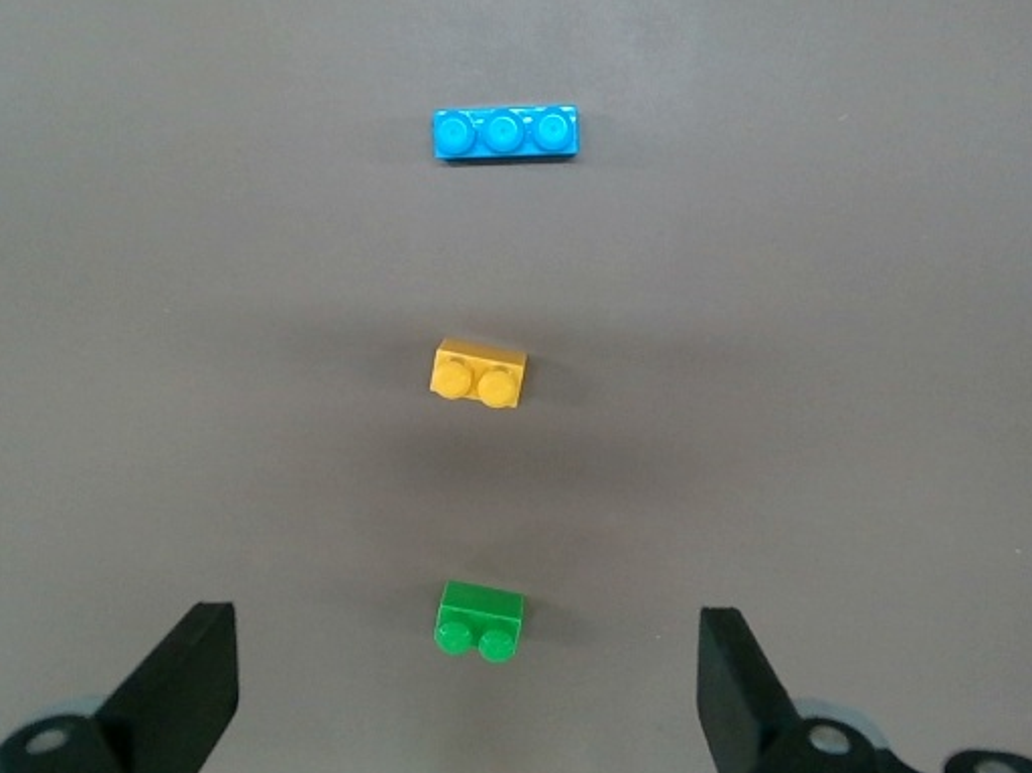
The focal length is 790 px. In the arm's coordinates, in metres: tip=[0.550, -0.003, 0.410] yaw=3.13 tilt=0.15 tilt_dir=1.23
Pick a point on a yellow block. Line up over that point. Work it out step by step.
Yellow block: pixel (471, 370)
Going straight down, the gripper lands at: (533, 285)
Offset right in the image ≈ -0.042 m
Offset up in the image ≈ -0.052 m
Image right, in the arm's axes = (cos(yaw), sin(yaw)) = (cos(3.13), sin(3.13)) = (-1.000, 0.012)
Image up, in the arm's axes = (-sin(yaw), cos(yaw)) = (-0.012, -1.000)
Move = offset right × image right + offset up × image up = -0.042 × (-1.000, 0.012) + (-0.052) × (-0.012, -1.000) = (0.043, 0.051) m
Goal = tip + move = (0.550, -0.003) + (0.043, 0.051) = (0.593, 0.048) m
Distance to move = √(0.043² + 0.051²) = 0.067 m
Lined up already (within 0.02 m)? 0.067 ≥ 0.02, so no
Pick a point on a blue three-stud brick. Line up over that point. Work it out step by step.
Blue three-stud brick: pixel (495, 132)
Going straight down, the gripper lands at: (533, 285)
Offset right in the image ≈ -0.021 m
Offset up in the image ≈ 0.107 m
Image right, in the arm's axes = (cos(yaw), sin(yaw)) = (cos(3.13), sin(3.13)) = (-1.000, 0.012)
Image up, in the arm's axes = (-sin(yaw), cos(yaw)) = (-0.012, -1.000)
Move = offset right × image right + offset up × image up = -0.021 × (-1.000, 0.012) + 0.107 × (-0.012, -1.000) = (0.020, -0.107) m
Goal = tip + move = (0.550, -0.003) + (0.020, -0.107) = (0.570, -0.110) m
Distance to move = √(0.020² + (-0.107)²) = 0.109 m
Lined up already (within 0.02 m)? 0.109 ≥ 0.02, so no
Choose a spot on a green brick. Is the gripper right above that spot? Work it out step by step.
Green brick: pixel (481, 616)
Going straight down, the gripper lands at: (533, 285)
Offset right in the image ≈ -0.040 m
Offset up in the image ≈ -0.242 m
Image right, in the arm's axes = (cos(yaw), sin(yaw)) = (cos(3.13), sin(3.13)) = (-1.000, 0.012)
Image up, in the arm's axes = (-sin(yaw), cos(yaw)) = (-0.012, -1.000)
Move = offset right × image right + offset up × image up = -0.040 × (-1.000, 0.012) + (-0.242) × (-0.012, -1.000) = (0.043, 0.242) m
Goal = tip + move = (0.550, -0.003) + (0.043, 0.242) = (0.593, 0.239) m
Distance to move = √(0.043² + 0.242²) = 0.246 m
Lined up (within 0.02 m)? 0.246 ≥ 0.02, so no
